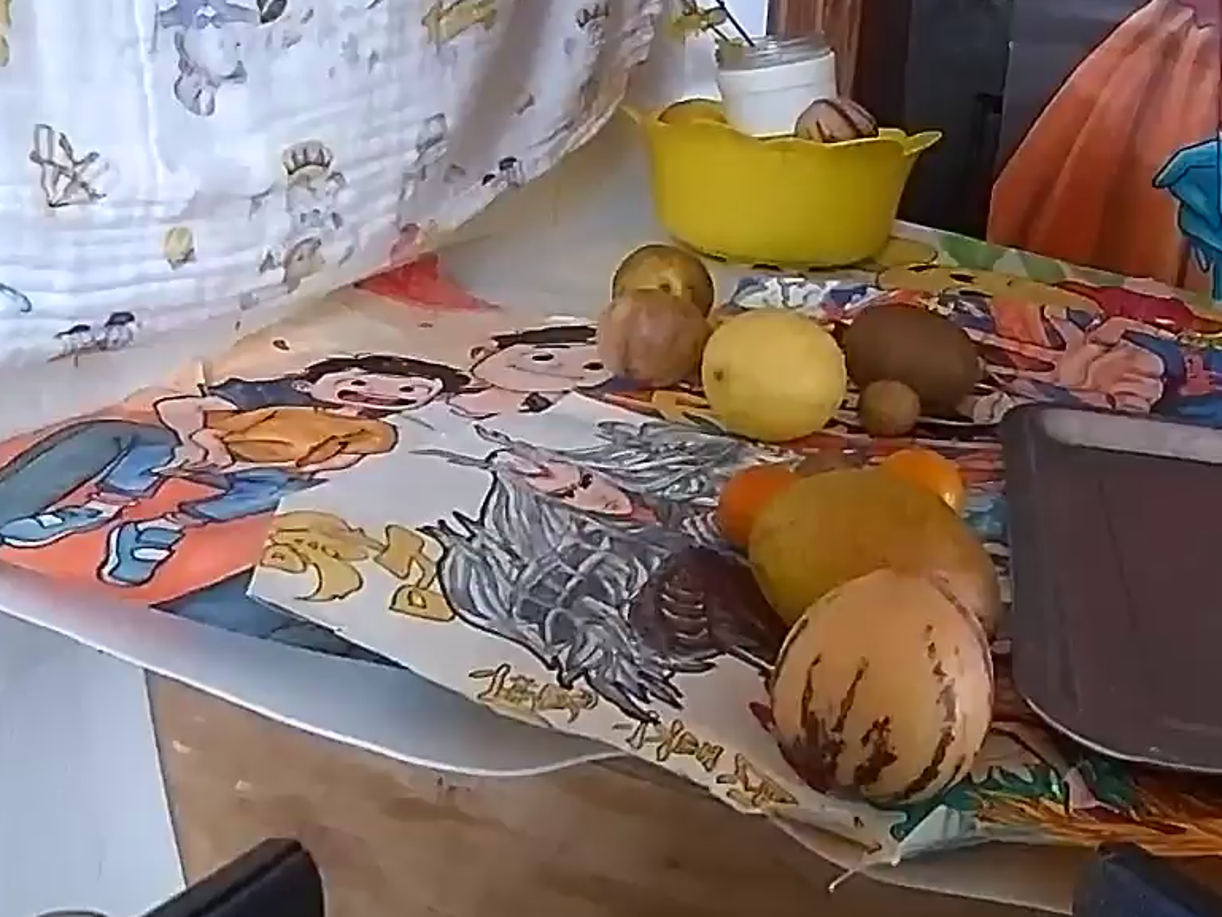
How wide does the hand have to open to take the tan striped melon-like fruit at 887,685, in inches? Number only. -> 2.0
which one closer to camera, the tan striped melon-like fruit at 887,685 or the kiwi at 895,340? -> tan striped melon-like fruit
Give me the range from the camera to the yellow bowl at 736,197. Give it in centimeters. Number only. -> 73.8
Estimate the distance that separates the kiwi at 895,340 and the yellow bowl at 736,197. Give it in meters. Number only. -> 0.265
